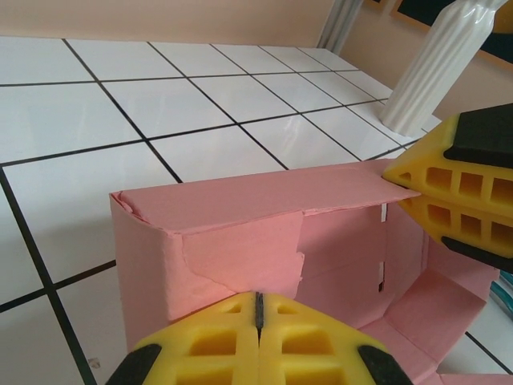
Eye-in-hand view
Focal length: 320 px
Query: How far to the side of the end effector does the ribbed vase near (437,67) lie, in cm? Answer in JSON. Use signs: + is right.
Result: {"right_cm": 21.3}
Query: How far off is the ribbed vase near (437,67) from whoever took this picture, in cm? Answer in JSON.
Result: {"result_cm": 37.3}
